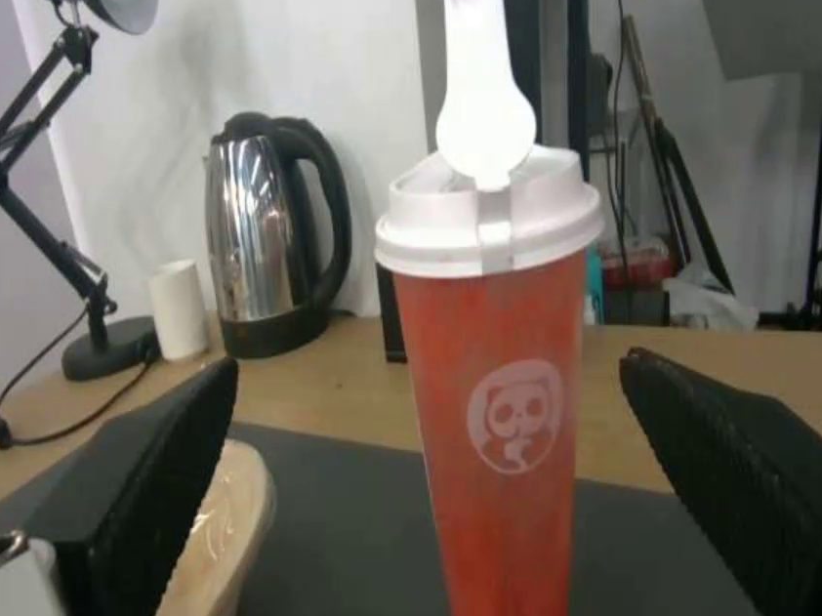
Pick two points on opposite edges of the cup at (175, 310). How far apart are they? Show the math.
Actual size ≈ 6.7 cm
Opposite edges: (154, 315), (204, 305)
Size in pixels = sqrt((204 - 154)^2 + (315 - 305)^2) = 51 px
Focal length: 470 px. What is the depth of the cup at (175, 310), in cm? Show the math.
Depth = focal length * actual size / size in pixels = 470 * 6.7 / 51 = 61.7 cm
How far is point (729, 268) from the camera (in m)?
2.310
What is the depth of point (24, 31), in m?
0.929
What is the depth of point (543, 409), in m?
0.179
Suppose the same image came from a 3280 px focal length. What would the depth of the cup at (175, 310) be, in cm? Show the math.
Depth = focal length * actual size / size in pixels = 3280 * 6.7 / 51 = 430.9 cm
